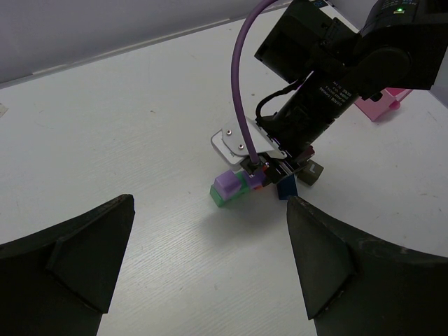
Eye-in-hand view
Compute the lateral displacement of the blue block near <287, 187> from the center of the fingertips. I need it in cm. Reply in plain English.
The horizontal offset in the image from the tool tip to the blue block near <287, 187> is 11.9 centimetres right.
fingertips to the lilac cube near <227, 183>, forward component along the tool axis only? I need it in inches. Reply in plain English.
The fingertips would draw level with the lilac cube near <227, 183> after a forward move of 6.2 inches.
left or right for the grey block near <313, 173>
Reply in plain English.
The side of the gripper that the grey block near <313, 173> is on is the right.
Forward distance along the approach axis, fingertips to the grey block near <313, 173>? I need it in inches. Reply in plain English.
The approach-axis offset between the TCP and the grey block near <313, 173> is 8.2 inches.
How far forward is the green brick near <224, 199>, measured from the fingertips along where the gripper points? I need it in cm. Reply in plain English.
Only counting the approach direction, the green brick near <224, 199> is forward of the fingertip plane by 14.8 centimetres.
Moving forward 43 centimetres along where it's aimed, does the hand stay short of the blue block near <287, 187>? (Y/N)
N
